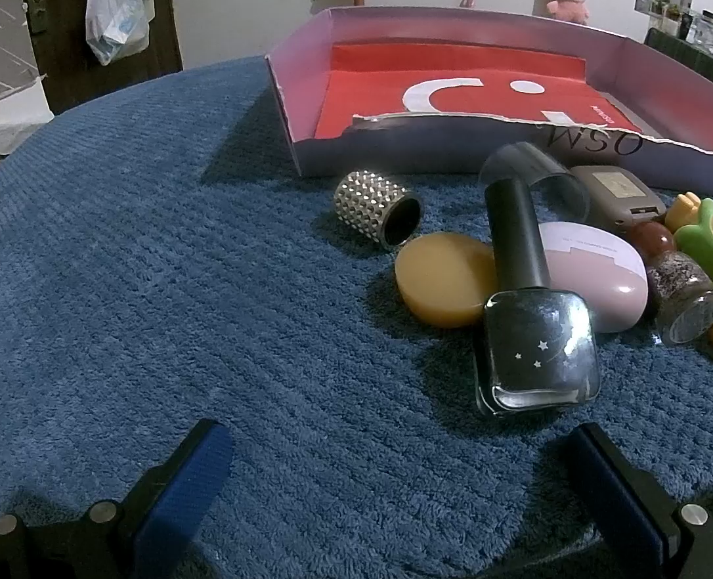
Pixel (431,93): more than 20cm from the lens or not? Yes.
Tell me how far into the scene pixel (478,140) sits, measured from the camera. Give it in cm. Approx. 18cm.
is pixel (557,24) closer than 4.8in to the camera No.
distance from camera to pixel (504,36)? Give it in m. Approx. 0.32m.
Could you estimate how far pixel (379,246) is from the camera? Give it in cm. Approx. 17cm.
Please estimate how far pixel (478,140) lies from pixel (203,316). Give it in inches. Approx. 6in.
